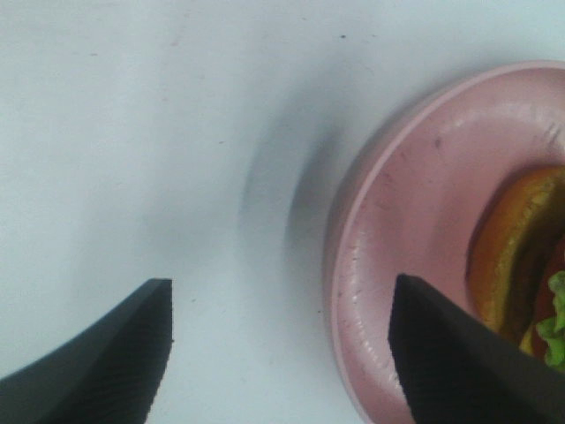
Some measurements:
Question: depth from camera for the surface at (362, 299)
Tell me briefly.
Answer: Its depth is about 21.8 cm.

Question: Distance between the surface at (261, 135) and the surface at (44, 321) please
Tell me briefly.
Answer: Looks like 11.5 cm.

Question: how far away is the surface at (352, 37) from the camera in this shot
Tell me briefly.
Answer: I'd say 19.5 cm.

